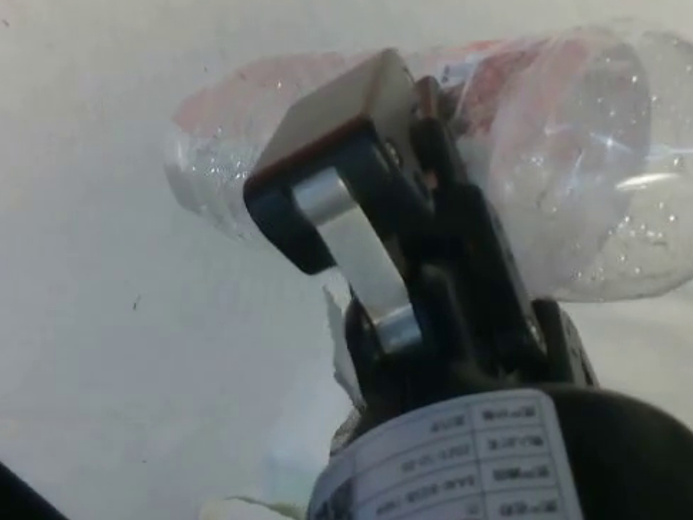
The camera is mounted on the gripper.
Say the depth of the surface at column 250, row 315. Answer in centimetres. Round it. 72 cm
The surface at column 242, row 17 or the surface at column 170, row 337, which one's closer? The surface at column 242, row 17
What's the depth of the surface at column 35, row 263 in this frame in centimetres? Round it. 67 cm
Which sits further from the lens, the surface at column 123, row 247 or the surface at column 209, row 9? The surface at column 123, row 247
How far does the surface at column 200, row 5 lie from the point of view of this shot in centimetres? Round it. 54 cm
